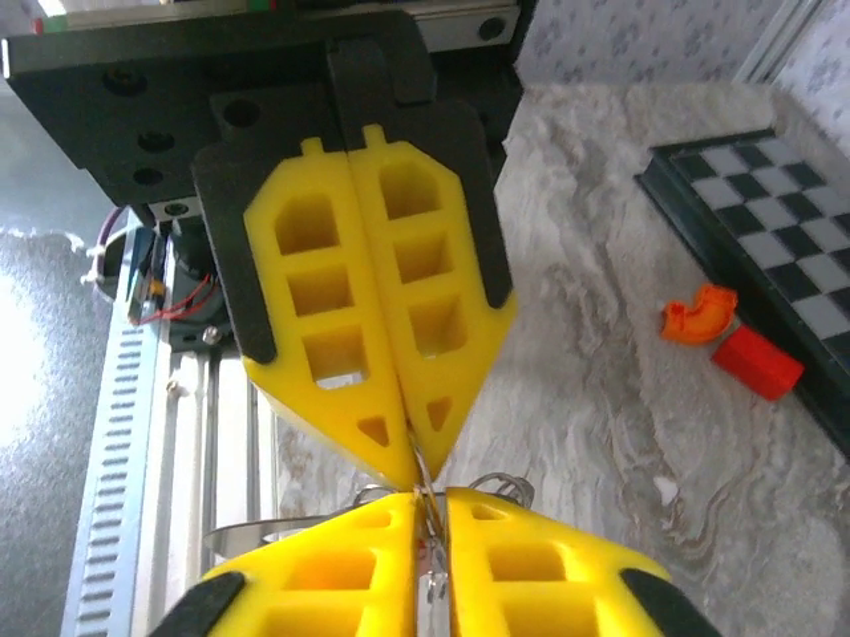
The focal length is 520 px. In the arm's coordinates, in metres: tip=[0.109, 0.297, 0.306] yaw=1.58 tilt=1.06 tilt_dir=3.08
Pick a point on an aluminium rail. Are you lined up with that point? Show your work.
Aluminium rail: pixel (126, 400)
Going straight down, the gripper lands at: (380, 633)
Offset right in the image ≈ -0.200 m
Offset up in the image ≈ 0.155 m
Image right, in the arm's axes = (cos(yaw), sin(yaw)) = (cos(1.58), sin(1.58)) = (-0.009, 1.000)
Image up, in the arm's axes = (-sin(yaw), cos(yaw)) = (-1.000, -0.009)
Move = offset right × image right + offset up × image up = -0.200 × (-0.009, 1.000) + 0.155 × (-1.000, -0.009) = (-0.153, -0.201) m
Target = tip + move = (0.109, 0.297) + (-0.153, -0.201) = (-0.044, 0.096) m
Length of the move = √((-0.153)² + (-0.201)²) = 0.253 m
Lined up (within 0.02 m)? 0.253 ≥ 0.02, so no
